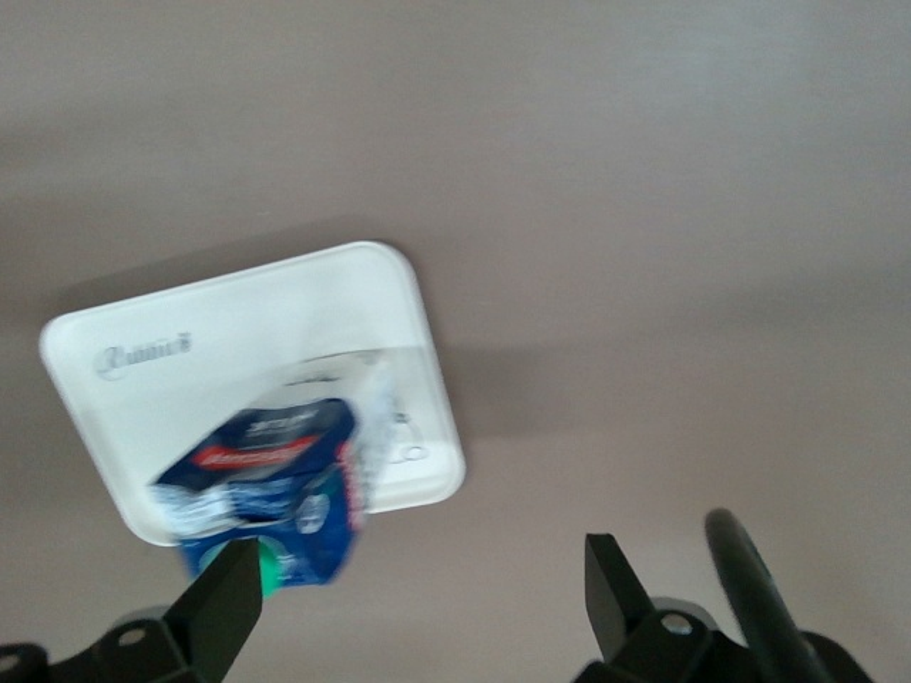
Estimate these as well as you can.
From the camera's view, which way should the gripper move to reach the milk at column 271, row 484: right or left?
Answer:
left
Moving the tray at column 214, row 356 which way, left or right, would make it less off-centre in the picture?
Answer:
right
